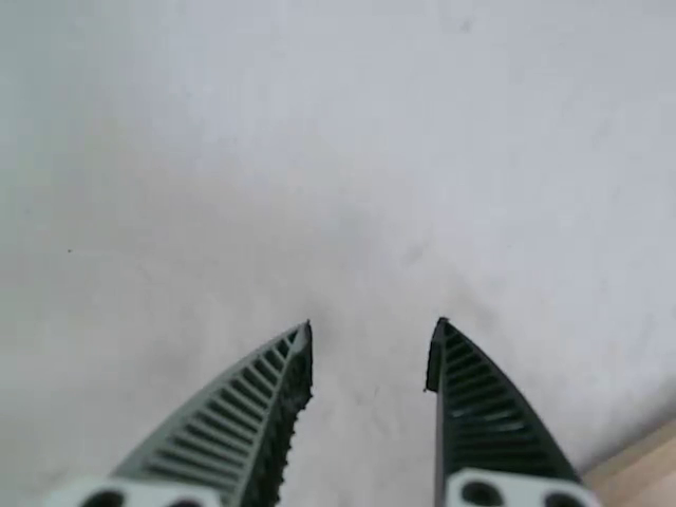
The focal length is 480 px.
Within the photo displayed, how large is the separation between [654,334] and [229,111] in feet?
0.57

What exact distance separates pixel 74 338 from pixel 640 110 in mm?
224

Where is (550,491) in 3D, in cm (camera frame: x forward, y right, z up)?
(7.6, 3.4, -3.7)

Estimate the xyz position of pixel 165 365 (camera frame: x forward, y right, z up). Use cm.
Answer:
(16.0, -5.8, -3.6)

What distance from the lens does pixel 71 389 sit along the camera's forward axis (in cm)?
15.7

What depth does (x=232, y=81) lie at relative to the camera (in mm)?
174

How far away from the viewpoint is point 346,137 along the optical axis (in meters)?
0.17

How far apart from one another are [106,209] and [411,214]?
10.7cm

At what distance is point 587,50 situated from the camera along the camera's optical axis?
188 mm

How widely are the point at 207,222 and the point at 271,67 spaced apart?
6.2 centimetres

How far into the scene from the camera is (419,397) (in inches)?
6.54

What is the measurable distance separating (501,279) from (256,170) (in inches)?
3.81

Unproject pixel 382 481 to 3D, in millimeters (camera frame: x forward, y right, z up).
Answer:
(161, 15, -75)

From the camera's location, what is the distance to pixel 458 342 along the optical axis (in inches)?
4.55

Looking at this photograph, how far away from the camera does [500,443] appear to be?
87 millimetres

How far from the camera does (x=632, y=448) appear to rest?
0.17m

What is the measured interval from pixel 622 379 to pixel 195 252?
15.9cm

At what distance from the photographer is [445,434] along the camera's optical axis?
0.293ft
